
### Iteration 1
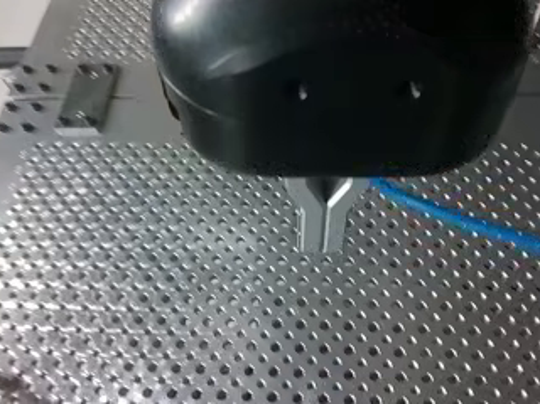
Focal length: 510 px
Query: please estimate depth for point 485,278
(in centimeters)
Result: 43.5 cm

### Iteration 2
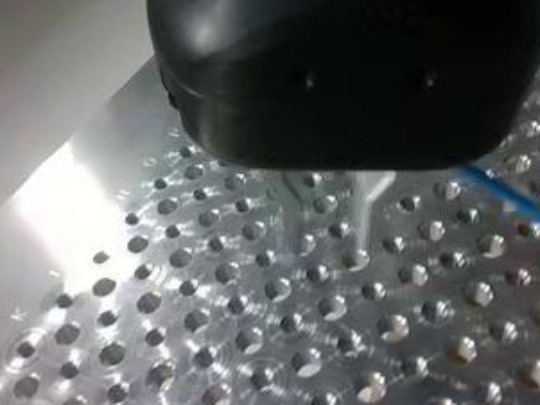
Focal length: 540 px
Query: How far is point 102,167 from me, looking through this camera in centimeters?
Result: 24.4 cm
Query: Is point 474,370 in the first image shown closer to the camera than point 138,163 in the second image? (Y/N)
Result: N
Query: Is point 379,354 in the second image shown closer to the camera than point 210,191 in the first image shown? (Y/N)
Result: Y

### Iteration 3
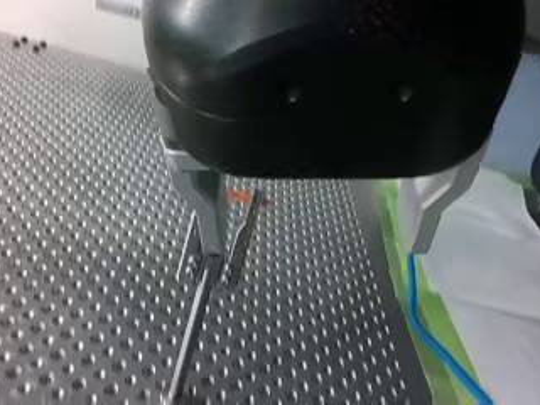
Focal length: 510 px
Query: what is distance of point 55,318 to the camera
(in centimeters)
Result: 36.2 cm
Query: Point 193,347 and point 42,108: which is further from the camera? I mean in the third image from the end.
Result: point 42,108
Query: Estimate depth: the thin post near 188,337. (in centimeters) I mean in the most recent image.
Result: 29.8 cm
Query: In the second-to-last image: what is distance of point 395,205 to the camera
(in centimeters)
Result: 19.8 cm
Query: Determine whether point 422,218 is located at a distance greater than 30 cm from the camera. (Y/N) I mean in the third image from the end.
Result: Y
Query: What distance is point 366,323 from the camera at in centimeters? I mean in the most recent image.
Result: 44.8 cm
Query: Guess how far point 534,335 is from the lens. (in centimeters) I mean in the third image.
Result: 50.9 cm
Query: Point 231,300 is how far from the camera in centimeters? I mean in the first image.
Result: 44.8 cm
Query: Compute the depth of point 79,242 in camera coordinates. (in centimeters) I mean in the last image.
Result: 44.0 cm
